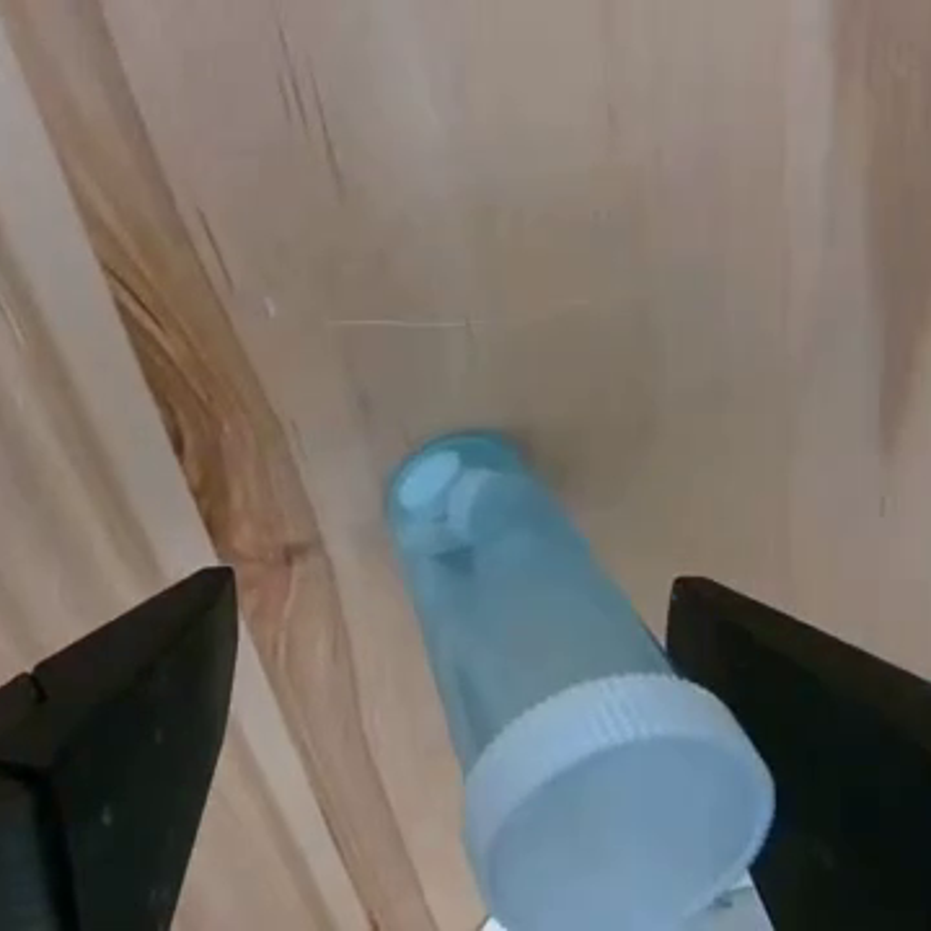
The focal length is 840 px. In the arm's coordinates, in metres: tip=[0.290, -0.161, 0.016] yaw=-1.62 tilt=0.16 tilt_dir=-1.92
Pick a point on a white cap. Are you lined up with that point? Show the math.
White cap: pixel (621, 784)
Spot straight below the gripper: (466, 620)
Error right in the image ≈ 0.005 m
Error up in the image ≈ 0.005 m, after correcting for the viewing angle (in raw pixels, the point is below the landing spot)
Image right, in the arm's axes = (cos(yaw), sin(yaw)) = (cos(-1.62), sin(-1.62)) = (-0.049, -0.999)
Image up, in the arm's axes = (-sin(yaw), cos(yaw)) = (0.999, -0.049)
Move = error right × image right + error up × image up = 0.005 × (-0.049, -0.999) + 0.005 × (0.999, -0.049) = (0.005, -0.005) m
Goal = tip + move = (0.290, -0.161) + (0.005, -0.005) = (0.295, -0.166) m
Length of the move = √(0.005² + (-0.005)²) = 0.007 m
Lined up (within 0.02 m)? 0.007 < 0.02, so yes
